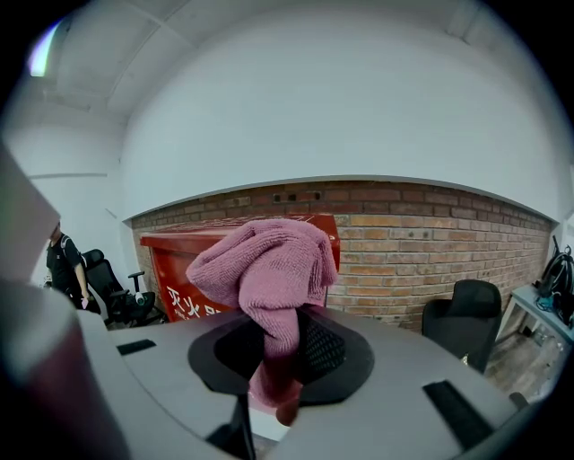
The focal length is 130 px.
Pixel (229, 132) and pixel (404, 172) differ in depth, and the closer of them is pixel (404, 172).
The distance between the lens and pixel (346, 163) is 435 mm.
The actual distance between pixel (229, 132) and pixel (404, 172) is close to 786 mm.
